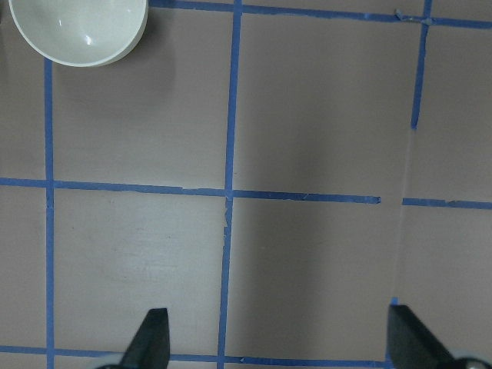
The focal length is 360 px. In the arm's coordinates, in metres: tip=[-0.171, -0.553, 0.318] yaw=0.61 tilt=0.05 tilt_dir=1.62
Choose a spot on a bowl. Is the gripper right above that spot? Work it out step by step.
Bowl: pixel (74, 32)
Where the gripper would land: (252, 211)
Gap right in the picture ≈ -0.222 m
Gap up in the picture ≈ 0.236 m
Picture right, in the arm's axes = (cos(yaw), sin(yaw)) = (cos(0.61), sin(0.61)) = (0.820, 0.573)
Picture up, in the arm's axes = (-sin(yaw), cos(yaw)) = (-0.573, 0.820)
Move = gap right * picture right + gap up * picture up = -0.222 * (0.820, 0.573) + 0.236 * (-0.573, 0.820) = (-0.317, 0.066) m
New position = tip + move = (-0.171, -0.553) + (-0.317, 0.066) = (-0.488, -0.487) m
Length of the move = sqrt((-0.317)^2 + 0.066^2) = 0.324 m
Lined up (within 0.02 m)? 0.324 >= 0.02, so no
